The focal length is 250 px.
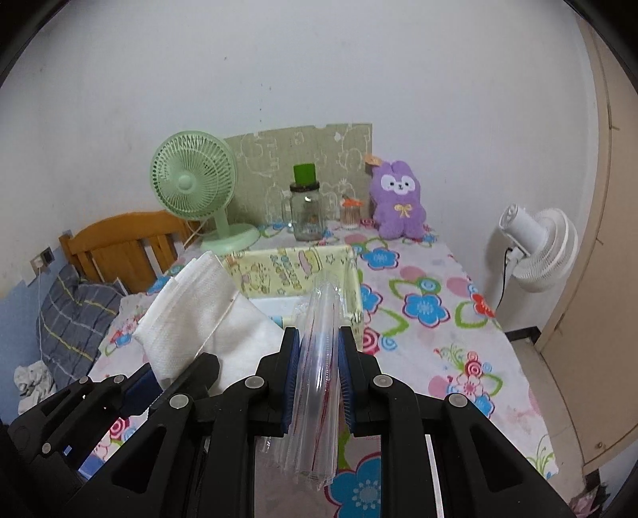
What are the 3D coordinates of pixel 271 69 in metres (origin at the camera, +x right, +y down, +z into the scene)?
(-0.123, -0.547, 0.483)

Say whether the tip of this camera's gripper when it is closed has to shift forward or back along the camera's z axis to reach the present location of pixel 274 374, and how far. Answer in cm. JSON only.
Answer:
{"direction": "back", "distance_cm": 4.7}

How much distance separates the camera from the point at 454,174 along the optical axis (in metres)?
0.616

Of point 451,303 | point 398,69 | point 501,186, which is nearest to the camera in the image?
point 451,303

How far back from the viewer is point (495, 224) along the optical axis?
2.254 feet

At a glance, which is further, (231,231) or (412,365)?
(231,231)

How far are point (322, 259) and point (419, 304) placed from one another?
0.583 feet

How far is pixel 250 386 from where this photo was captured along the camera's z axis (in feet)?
0.247

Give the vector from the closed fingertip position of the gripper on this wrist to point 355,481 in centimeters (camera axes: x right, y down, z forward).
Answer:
(3.6, 16.8, 4.5)

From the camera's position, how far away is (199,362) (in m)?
0.111

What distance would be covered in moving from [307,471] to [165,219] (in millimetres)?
846

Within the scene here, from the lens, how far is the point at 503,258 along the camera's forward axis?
2.465ft

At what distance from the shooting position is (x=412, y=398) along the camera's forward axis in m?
0.068

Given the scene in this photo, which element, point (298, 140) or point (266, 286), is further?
point (298, 140)

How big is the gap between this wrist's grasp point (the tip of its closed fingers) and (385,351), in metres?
0.216

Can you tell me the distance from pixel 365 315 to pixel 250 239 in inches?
15.50

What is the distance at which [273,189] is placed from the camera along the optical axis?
0.685 m

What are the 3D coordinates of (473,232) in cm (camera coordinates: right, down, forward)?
(53.6, -13.9, 71.2)

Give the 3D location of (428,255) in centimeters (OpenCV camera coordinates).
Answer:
(25.0, -4.0, 50.9)

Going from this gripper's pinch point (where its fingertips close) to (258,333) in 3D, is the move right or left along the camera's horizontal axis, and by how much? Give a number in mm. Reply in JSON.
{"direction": "left", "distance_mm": 36}

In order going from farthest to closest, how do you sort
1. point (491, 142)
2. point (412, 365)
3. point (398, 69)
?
point (491, 142), point (398, 69), point (412, 365)

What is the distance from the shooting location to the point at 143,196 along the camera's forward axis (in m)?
0.682

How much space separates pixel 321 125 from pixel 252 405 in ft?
2.206

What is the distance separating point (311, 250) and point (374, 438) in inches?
10.60

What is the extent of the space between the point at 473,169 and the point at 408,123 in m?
0.254

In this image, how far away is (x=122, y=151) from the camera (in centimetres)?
58.5

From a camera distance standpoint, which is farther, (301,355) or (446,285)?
(446,285)
